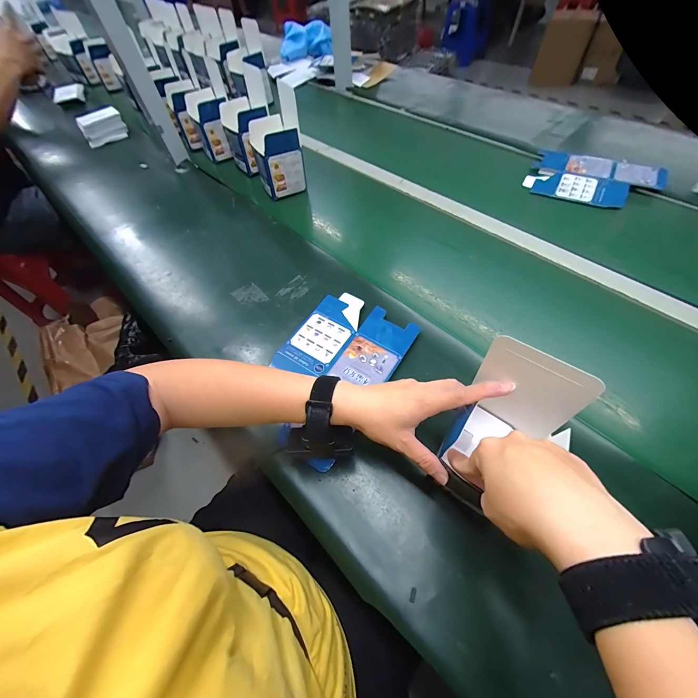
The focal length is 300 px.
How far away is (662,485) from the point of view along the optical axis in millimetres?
331

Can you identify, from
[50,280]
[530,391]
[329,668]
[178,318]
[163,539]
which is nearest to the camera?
[163,539]

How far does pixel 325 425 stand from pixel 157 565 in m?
0.155

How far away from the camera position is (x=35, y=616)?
14.5 cm

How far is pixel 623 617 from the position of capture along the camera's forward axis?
0.402ft

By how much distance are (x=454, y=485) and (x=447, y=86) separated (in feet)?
3.476

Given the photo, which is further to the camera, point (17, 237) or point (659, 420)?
point (17, 237)

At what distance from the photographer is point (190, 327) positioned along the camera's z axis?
1.617 feet

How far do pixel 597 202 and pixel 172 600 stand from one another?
82.3cm

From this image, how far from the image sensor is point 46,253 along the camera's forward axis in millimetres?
1109

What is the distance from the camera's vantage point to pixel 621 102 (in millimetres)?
1873

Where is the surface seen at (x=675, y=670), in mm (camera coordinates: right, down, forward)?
(117, 116, 109)

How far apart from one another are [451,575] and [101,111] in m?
1.242

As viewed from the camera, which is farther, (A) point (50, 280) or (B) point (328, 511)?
(A) point (50, 280)

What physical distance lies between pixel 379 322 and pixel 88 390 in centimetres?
34.5

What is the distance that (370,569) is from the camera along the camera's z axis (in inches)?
12.27

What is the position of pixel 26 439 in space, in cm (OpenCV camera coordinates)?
(-21.1, 5.9, 19.8)

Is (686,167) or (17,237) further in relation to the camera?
(17,237)

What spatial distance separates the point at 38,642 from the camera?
13.7cm

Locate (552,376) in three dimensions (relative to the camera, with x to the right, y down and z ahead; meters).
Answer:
(0.160, 0.021, 0.238)

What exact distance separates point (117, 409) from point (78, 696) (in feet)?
0.546

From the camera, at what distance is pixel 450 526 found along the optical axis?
0.329 meters

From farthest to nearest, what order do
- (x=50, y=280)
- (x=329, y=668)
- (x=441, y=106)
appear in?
1. (x=50, y=280)
2. (x=441, y=106)
3. (x=329, y=668)
